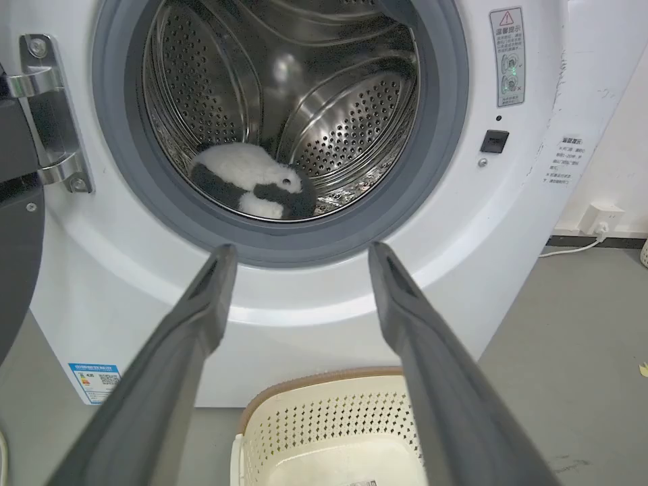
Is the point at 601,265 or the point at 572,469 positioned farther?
the point at 601,265

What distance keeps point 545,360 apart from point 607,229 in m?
0.588

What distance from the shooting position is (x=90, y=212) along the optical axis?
336mm

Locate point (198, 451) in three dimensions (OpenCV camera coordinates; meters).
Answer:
(-0.196, 0.326, 0.504)

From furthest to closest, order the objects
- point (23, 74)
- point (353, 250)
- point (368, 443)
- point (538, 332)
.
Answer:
point (538, 332), point (368, 443), point (353, 250), point (23, 74)

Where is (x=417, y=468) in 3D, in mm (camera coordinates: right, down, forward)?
(140, 339, 501)

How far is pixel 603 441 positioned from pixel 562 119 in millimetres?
616

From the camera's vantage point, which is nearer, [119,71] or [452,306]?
[119,71]

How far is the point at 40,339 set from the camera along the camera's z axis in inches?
24.08

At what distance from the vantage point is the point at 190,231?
35.8 cm

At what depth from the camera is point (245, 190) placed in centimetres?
50.9

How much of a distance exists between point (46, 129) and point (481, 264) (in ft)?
1.531

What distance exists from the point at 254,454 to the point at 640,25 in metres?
0.603

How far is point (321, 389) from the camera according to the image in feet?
1.526

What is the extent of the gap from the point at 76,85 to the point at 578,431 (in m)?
0.891

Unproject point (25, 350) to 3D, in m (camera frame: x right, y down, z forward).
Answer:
(-0.573, 0.208, 0.593)

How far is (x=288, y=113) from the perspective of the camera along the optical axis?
0.665 metres

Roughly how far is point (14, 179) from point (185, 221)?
14.7cm

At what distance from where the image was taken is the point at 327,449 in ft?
1.701

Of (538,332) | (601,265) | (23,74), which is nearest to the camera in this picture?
(23,74)

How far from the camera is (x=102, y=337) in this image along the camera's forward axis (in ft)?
1.371

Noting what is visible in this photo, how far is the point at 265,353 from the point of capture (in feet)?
1.487

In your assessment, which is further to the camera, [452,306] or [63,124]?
[452,306]
